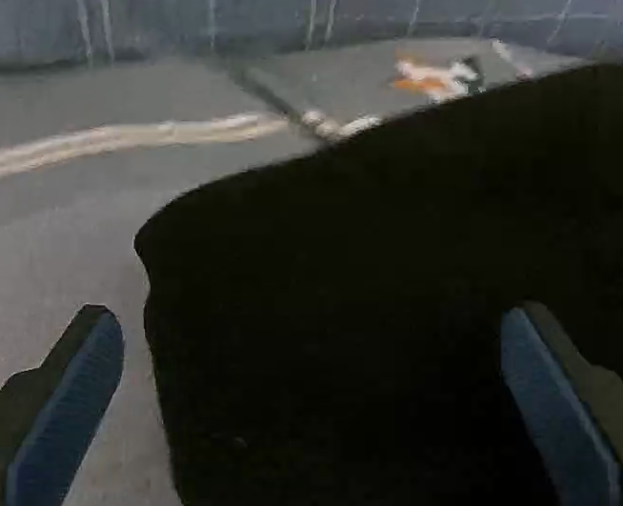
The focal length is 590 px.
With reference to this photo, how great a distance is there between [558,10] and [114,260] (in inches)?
16.88

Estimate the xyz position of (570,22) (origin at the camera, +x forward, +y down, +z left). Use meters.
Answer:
(0.469, -0.202, -0.238)

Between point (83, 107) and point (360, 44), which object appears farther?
point (360, 44)

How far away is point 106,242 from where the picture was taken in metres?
0.24

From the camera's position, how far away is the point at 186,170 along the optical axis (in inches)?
11.03

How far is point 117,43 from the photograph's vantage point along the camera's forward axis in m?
0.34

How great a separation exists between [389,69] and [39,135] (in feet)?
0.79

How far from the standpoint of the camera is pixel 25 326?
209mm

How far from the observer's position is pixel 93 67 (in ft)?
1.13

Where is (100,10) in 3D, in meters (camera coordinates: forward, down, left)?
(0.322, -0.145, 0.131)

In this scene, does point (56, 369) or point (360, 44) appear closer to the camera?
point (56, 369)

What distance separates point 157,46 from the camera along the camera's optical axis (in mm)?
357

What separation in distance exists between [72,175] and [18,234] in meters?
0.04

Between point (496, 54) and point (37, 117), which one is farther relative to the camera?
point (496, 54)

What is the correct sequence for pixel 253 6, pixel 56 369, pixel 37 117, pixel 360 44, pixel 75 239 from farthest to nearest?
pixel 360 44
pixel 253 6
pixel 37 117
pixel 75 239
pixel 56 369

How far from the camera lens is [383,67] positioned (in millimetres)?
397

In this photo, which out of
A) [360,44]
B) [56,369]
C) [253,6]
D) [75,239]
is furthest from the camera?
[360,44]

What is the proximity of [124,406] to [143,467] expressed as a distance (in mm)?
24

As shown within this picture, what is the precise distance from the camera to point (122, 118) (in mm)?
303

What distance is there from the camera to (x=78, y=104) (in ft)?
1.01

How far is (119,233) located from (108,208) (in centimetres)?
1.7

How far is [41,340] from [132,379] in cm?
3.9

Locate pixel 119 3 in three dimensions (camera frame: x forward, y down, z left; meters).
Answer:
(0.325, -0.150, 0.120)
